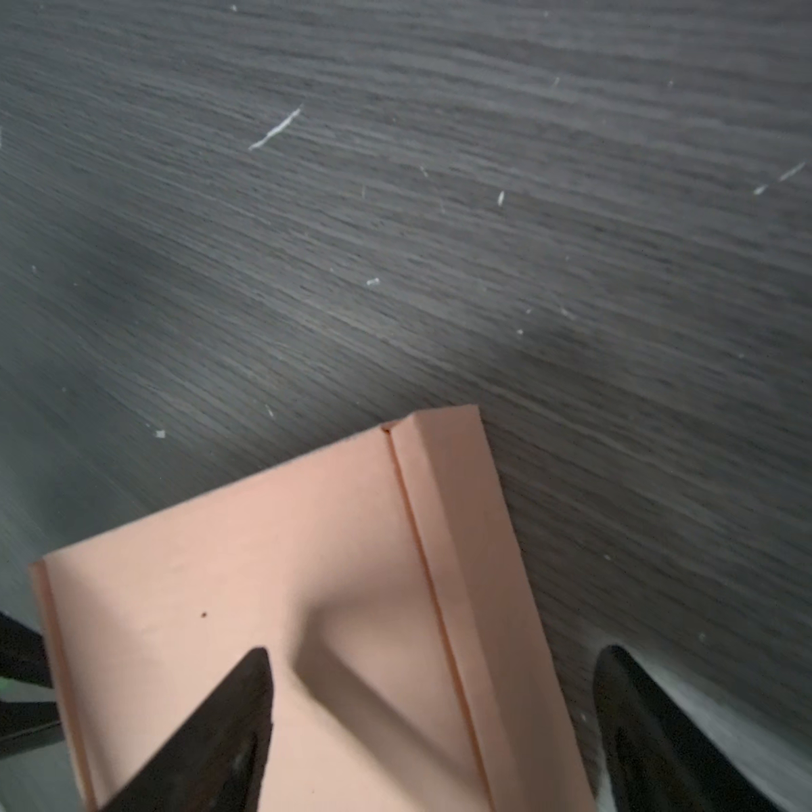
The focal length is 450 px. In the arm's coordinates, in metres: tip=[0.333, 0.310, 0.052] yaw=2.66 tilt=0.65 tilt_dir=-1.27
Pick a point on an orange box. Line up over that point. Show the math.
Orange box: pixel (346, 559)
Where the gripper would land: (431, 670)
Gap right in the image ≈ -0.016 m
Gap up in the image ≈ 0.021 m
Image right, in the arm's axes = (cos(yaw), sin(yaw)) = (cos(2.66), sin(2.66)) = (-0.886, 0.463)
Image up, in the arm's axes = (-sin(yaw), cos(yaw)) = (-0.463, -0.886)
Move = gap right × image right + gap up × image up = -0.016 × (-0.886, 0.463) + 0.021 × (-0.463, -0.886) = (0.004, -0.026) m
Target = tip + move = (0.333, 0.310) + (0.004, -0.026) = (0.337, 0.284) m
Distance to move = √(0.004² + (-0.026)²) = 0.026 m
Already lined up (within 0.02 m)? 0.026 ≥ 0.02, so no
